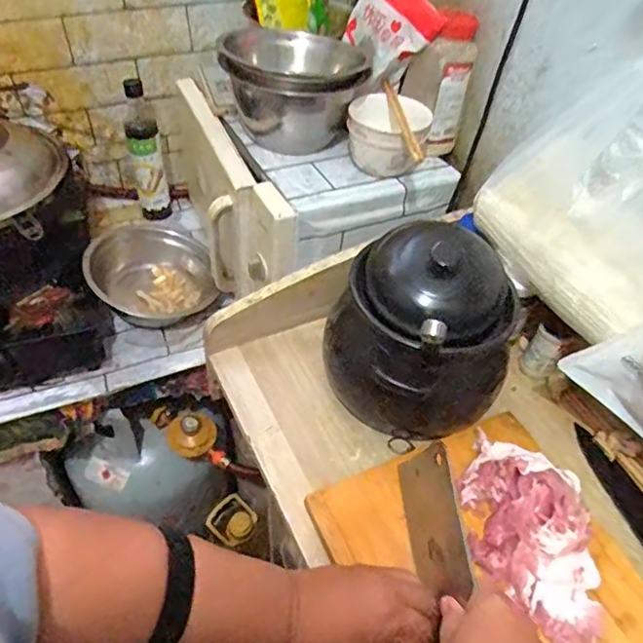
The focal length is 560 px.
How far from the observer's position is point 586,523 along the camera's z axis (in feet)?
1.69

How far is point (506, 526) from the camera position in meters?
0.52

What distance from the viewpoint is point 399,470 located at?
0.57m

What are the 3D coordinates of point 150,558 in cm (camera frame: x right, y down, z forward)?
(-11.6, 16.1, 38.2)

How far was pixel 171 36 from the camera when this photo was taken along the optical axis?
0.94 m

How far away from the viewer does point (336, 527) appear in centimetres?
52.6

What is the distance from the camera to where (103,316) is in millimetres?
843

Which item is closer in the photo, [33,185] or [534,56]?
[534,56]

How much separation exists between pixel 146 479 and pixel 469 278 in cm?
75.5

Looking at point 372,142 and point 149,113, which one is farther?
point 149,113

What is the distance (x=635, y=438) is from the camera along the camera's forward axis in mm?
616

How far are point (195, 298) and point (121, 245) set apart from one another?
5.76 inches

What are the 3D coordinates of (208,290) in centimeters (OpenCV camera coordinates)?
(-18.2, -5.0, 91.2)

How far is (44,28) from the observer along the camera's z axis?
857mm

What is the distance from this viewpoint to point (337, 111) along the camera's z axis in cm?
76.7

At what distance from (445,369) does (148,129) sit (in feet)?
2.33

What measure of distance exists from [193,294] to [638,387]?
0.66m

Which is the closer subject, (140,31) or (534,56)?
(534,56)

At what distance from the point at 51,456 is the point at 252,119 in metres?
0.67

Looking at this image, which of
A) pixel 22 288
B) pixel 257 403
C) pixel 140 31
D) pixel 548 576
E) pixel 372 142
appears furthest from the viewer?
pixel 140 31

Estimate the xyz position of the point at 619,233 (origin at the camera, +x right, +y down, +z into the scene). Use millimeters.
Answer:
(276, -82, 521)

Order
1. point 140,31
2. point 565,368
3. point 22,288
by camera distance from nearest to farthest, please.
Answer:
1. point 565,368
2. point 22,288
3. point 140,31

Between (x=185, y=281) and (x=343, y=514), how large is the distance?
1.782 ft
